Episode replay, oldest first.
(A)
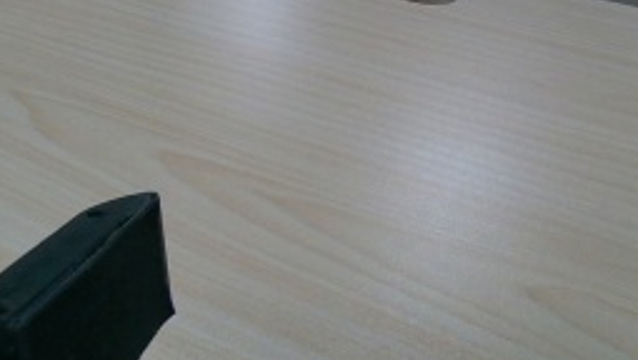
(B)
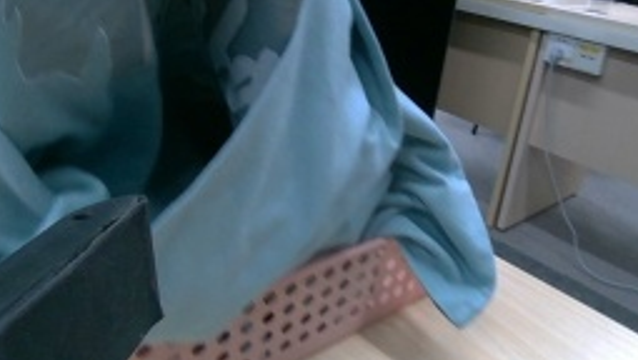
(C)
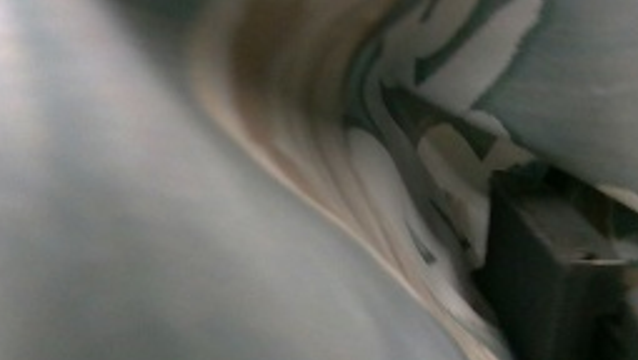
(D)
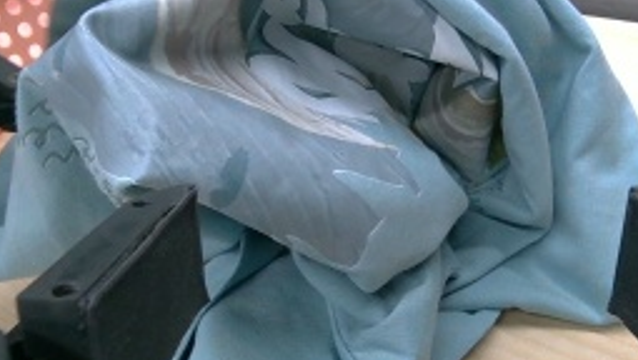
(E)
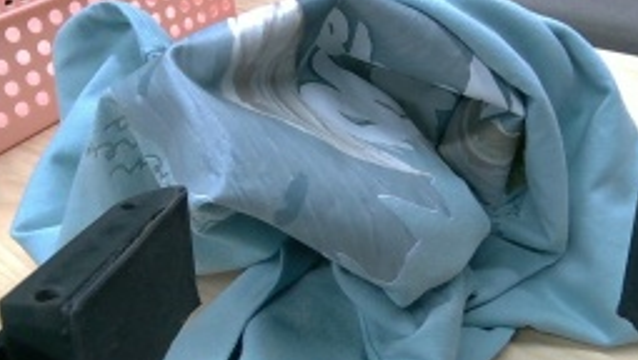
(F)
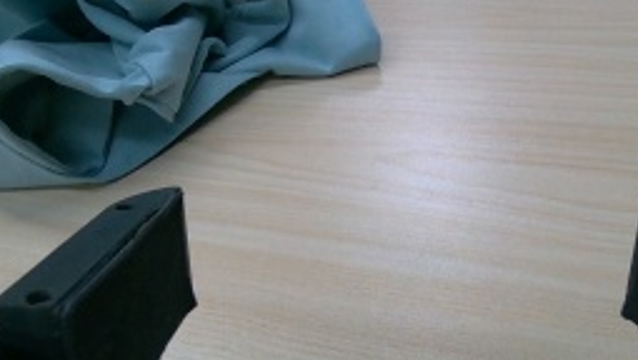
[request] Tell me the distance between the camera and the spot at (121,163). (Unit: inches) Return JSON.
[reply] {"value_in": 9.8}
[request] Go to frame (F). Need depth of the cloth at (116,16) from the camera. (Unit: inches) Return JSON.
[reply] {"value_in": 9.8}
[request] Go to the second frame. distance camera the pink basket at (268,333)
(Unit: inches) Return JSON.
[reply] {"value_in": 13.3}
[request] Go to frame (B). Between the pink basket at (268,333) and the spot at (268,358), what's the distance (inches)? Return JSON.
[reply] {"value_in": 0.8}
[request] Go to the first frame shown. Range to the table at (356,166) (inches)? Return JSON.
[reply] {"value_in": 8.7}
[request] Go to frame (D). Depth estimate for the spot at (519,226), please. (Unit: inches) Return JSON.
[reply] {"value_in": 8.6}
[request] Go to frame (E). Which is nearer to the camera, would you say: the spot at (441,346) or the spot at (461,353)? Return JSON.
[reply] {"value": "spot at (441,346)"}
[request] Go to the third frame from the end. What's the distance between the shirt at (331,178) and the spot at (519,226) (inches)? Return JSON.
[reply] {"value_in": 4.2}
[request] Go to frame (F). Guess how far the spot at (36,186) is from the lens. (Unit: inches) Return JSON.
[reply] {"value_in": 9.5}
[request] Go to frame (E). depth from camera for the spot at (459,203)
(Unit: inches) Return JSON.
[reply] {"value_in": 7.5}
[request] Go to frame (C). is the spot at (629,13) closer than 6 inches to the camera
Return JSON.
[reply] {"value": true}
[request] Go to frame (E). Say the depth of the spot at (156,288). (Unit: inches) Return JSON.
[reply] {"value_in": 3.4}
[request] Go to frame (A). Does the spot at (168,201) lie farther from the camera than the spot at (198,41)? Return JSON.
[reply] {"value": false}
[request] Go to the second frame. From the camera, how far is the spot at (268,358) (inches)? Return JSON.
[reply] {"value_in": 13.7}
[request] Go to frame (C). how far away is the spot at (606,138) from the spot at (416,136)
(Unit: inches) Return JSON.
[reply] {"value_in": 1.1}
